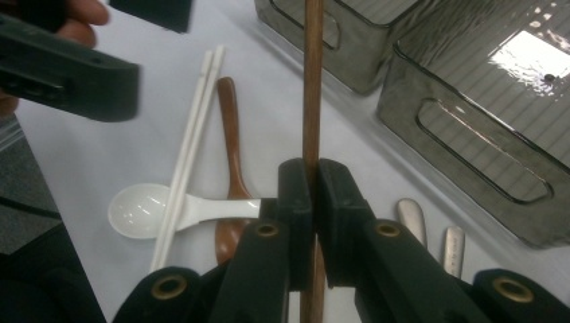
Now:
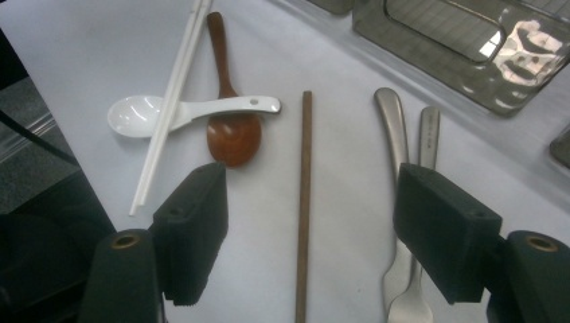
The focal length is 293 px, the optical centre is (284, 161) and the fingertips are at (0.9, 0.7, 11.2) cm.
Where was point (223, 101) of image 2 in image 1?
[233, 203]
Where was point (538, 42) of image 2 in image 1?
out of view
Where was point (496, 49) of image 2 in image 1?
[539, 198]
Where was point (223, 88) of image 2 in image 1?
[233, 184]
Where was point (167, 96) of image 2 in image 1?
[173, 185]
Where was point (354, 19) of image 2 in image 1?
[379, 104]
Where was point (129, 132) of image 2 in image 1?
[132, 231]
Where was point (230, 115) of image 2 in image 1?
[240, 221]
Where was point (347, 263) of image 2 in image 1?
out of view
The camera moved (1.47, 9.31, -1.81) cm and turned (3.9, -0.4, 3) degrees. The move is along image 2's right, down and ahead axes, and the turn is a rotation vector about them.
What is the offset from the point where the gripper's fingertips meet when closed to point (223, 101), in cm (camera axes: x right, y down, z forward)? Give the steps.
Same point in image 1: (233, 203)
Lens distortion: small
Corrected for the turn = (233, 203) rotated by (-3.9, 0.4, -3) degrees = (237, 226)
Parallax in y = 226 - 101 = 125 px
Pixels from centre = 226 - 161 = 65 px
Depth = (focal length * move down - pixels from centre * move ahead) / parallax = (293 * 9.31 - 65 * (-1.81)) / 125 = (2727.83 - (-117.65)) / 125 = 2845.48 / 125 = 22.8 cm
Right of the camera = (x - centre x) * depth / focal length = (223 - 284) * 22.8 / 293 = -4.7 cm
Down from the camera = (y - centre y) * depth / focal length = (101 - 161) * 22.8 / 293 = -4.7 cm
From the fingertips = (right, down, depth) - fingertips = (-4.7, -4.7, 22.8) - (0.9, 0.7, 11.2) = (-5.6, -5.4, 11.6) cm
Would closing now pinch that exact spot? no
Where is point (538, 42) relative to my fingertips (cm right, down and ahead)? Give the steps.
Same point in image 1: out of view, so can't triangulate
Depth by eye ≈ 15.9 cm
Right of the camera = (x - centre x) * depth / focal length = (538 - 284) * 15.9 / 293 = 13.8 cm
Down from the camera = (y - centre y) * depth / focal length = (42 - 161) * 15.9 / 293 = -6.5 cm
From the fingertips = (right, down, depth) - fingertips = (13.8, -6.5, 15.9) - (0.9, 0.7, 11.2) = (12.9, -7.2, 4.7) cm
Would closing now pinch that exact spot? no
